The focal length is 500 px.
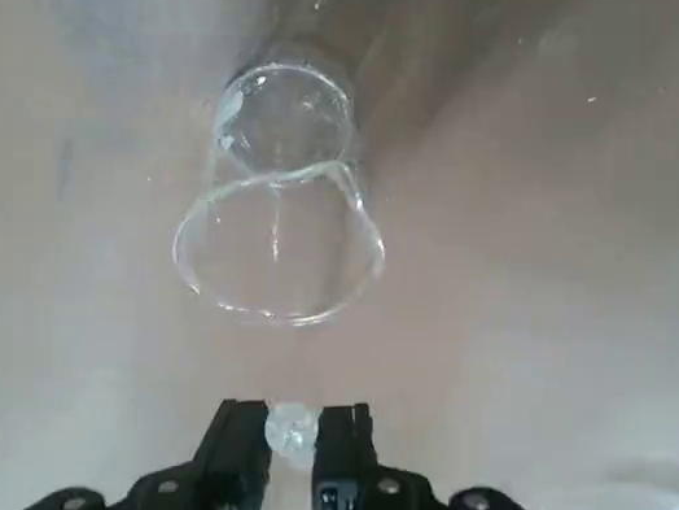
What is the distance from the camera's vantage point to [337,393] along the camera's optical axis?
1.451ft

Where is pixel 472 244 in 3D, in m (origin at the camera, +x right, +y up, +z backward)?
(0.084, 0.006, -0.320)

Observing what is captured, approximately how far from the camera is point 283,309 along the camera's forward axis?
355 millimetres

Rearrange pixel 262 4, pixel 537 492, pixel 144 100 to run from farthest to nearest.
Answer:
pixel 537 492 > pixel 144 100 > pixel 262 4

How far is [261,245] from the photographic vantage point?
310mm

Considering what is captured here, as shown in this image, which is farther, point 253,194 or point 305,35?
point 253,194

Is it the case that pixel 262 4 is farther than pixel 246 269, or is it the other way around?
pixel 246 269

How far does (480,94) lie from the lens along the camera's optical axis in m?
0.247

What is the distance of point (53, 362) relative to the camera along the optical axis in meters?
0.387

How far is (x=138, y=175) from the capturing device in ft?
0.883

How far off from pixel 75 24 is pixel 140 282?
0.165 m

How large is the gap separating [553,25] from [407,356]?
0.260 metres

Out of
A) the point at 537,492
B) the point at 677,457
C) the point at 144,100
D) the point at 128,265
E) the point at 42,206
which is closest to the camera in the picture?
the point at 144,100

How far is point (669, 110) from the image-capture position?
0.852 ft

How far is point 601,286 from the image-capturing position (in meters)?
0.357

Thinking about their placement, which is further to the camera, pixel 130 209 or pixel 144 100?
pixel 130 209

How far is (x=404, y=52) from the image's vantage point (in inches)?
9.08

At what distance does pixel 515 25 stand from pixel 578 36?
31mm

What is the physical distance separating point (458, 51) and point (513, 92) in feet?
0.123

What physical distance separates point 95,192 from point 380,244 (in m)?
0.169

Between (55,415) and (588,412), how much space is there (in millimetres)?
511

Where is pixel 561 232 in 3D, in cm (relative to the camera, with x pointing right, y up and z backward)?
(13.9, 1.4, -31.8)

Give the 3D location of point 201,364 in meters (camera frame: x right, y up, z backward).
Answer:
(-0.111, -0.088, -0.399)
